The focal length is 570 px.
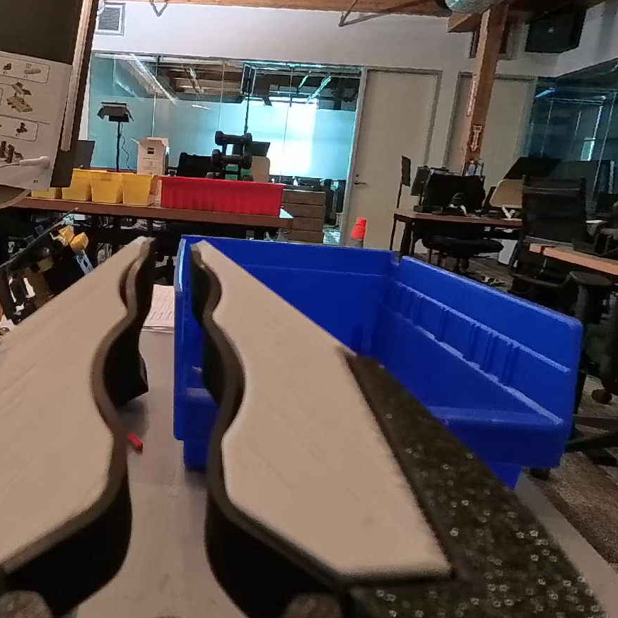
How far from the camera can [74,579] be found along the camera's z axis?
6.5 centimetres

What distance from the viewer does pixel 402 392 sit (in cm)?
9.4

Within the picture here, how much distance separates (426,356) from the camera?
481 mm

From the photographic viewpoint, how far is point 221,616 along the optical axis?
0.710 feet

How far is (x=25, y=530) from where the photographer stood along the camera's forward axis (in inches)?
2.44

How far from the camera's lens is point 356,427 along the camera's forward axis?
0.086 meters

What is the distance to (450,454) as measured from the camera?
85 mm

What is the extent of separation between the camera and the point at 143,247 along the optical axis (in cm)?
12.3

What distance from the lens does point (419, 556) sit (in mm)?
70
